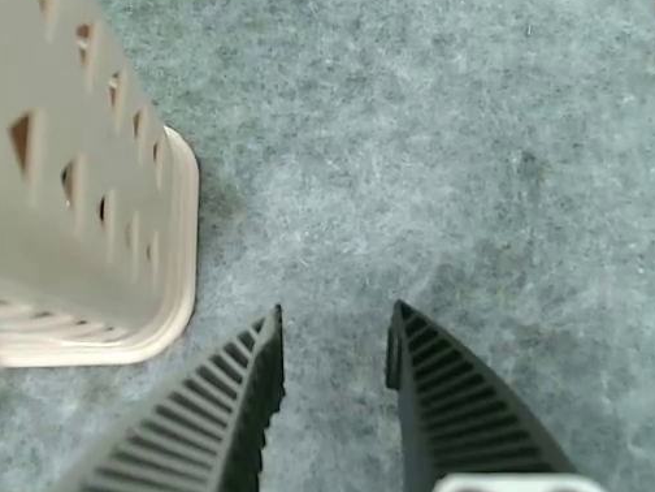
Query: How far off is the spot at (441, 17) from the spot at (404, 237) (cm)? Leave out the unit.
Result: 7.3
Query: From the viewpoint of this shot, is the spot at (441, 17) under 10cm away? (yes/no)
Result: no
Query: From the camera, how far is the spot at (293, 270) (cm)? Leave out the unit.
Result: 16.7
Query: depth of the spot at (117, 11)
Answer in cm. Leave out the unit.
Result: 18.8
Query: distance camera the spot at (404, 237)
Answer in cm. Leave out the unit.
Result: 16.8
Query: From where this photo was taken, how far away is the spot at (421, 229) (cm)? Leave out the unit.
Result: 16.8
